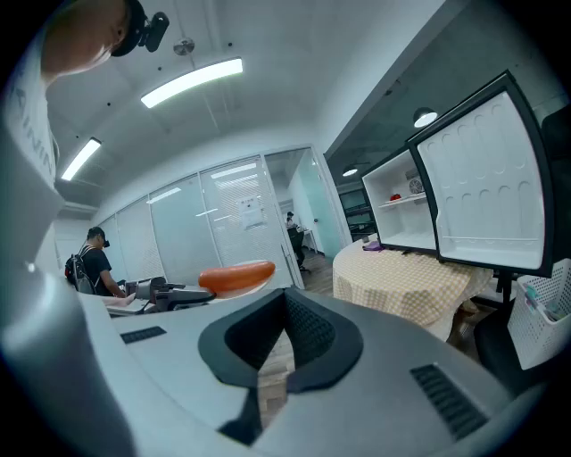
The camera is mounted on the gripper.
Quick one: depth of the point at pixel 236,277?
In camera coordinates, the point at pixel 236,277 has a depth of 0.22 m.
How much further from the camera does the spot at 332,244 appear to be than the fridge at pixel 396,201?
Relative to the camera, the spot at 332,244 is deeper than the fridge at pixel 396,201 by 1.93 m.
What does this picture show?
A fisheye view of an indoor room with a patterned cloth-covered table, an open white cabinet with a dark-edged door, and people in the background.
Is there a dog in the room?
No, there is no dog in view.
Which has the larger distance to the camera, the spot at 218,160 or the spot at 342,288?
Between the spot at 342,288 and the spot at 218,160, the one that lies farther from the camera is the spot at 218,160.
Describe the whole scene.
The room has white walls, frosted glass partitions and bright ceiling lights. On the right, a white cabinet with a dark-edged door stands open behind a table with a checked cloth, next to a white basket. On the left, a person in dark clothes with a backpack stands at some equipment, and another person wearing headgear is close to the camera.
